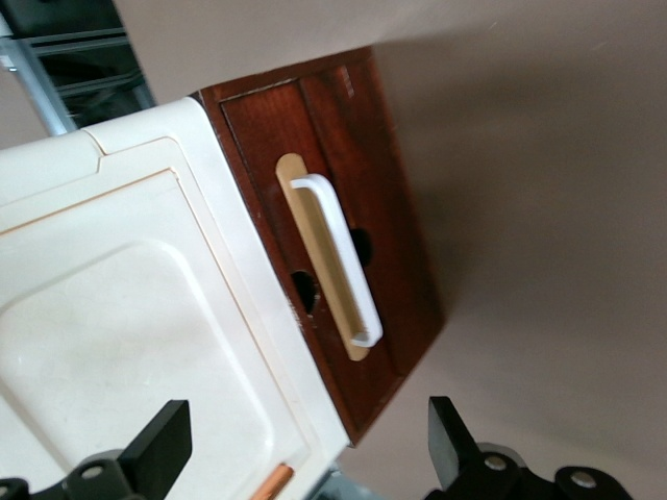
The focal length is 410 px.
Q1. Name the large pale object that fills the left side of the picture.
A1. a white molded plastic panel

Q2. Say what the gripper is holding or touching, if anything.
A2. The gripper isn't holding or touching anything.

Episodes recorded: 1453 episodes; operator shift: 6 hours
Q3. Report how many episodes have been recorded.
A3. 1453 episodes

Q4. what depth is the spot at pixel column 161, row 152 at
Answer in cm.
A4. 26 centimeters.

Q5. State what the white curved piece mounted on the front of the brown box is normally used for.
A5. gripping and pulling

